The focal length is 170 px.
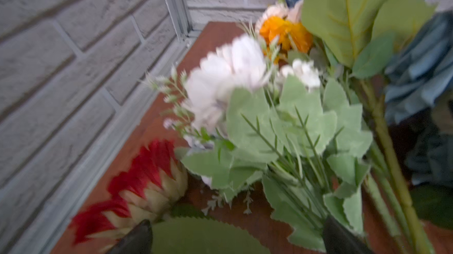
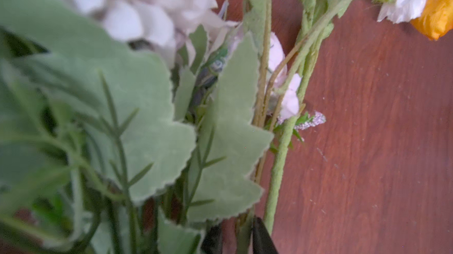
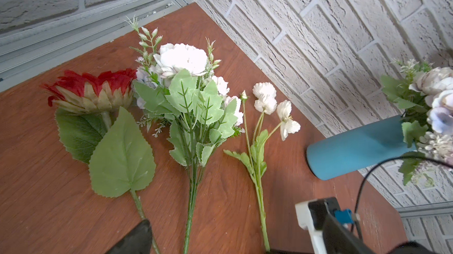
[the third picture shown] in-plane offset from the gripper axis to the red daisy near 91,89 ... Left: 147 mm and up: 41 mm
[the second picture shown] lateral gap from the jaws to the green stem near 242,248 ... Right: 3 mm
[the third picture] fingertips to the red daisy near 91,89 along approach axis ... 115 mm
